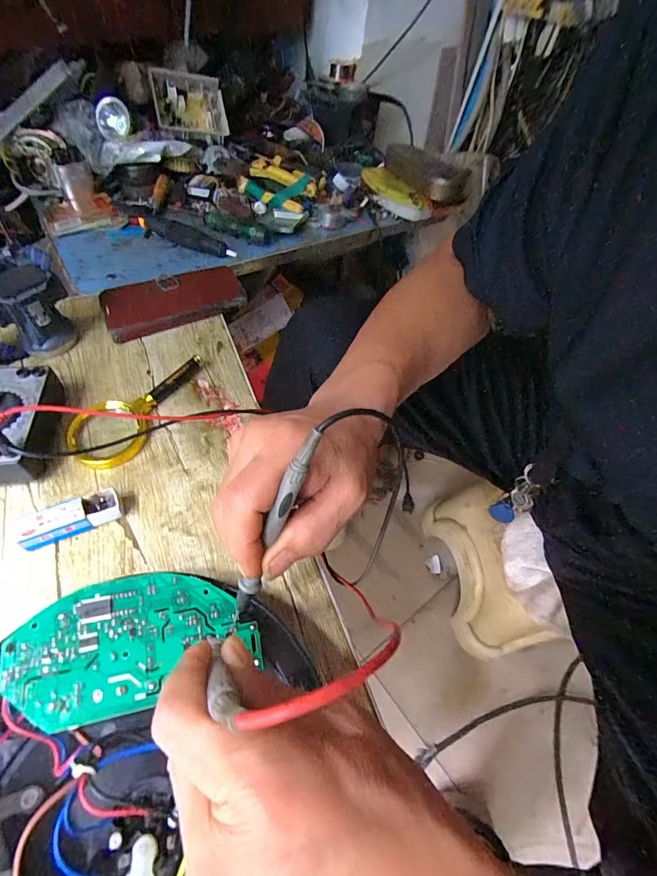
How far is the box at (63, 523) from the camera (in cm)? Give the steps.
Edge pixels: (17, 537), (119, 501)
Real size ≈ 8.6 cm
Apparent size = √((119 - 17)² + (537 - 501)²) = 108 px
Focal length ≈ 390 px
Distance = focal length × real size / apparent size = 390 × 8.6 / 108 = 31.1 cm
